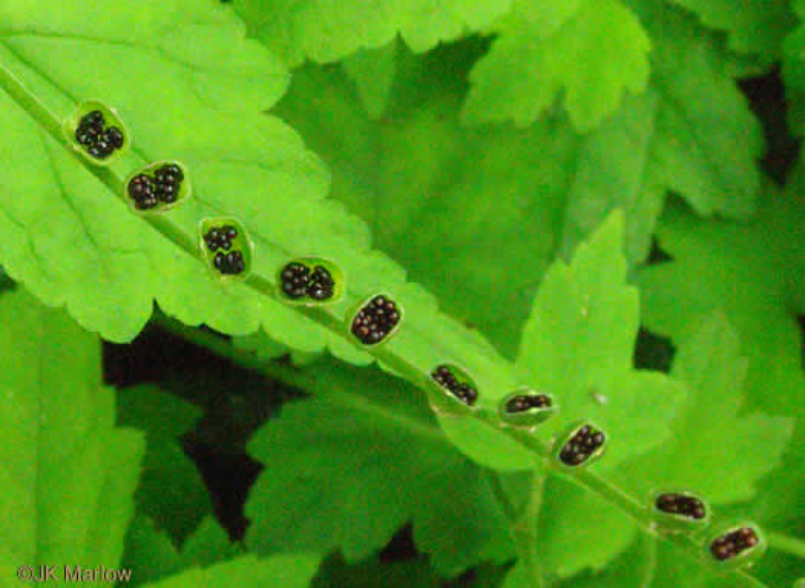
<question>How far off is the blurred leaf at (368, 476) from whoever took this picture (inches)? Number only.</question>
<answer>5.0</answer>
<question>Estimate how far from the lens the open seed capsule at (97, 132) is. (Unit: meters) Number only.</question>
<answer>0.088</answer>
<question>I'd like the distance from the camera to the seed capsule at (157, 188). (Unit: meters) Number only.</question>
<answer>0.088</answer>
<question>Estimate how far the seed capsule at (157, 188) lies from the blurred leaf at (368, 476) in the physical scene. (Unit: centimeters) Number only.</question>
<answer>4.7</answer>
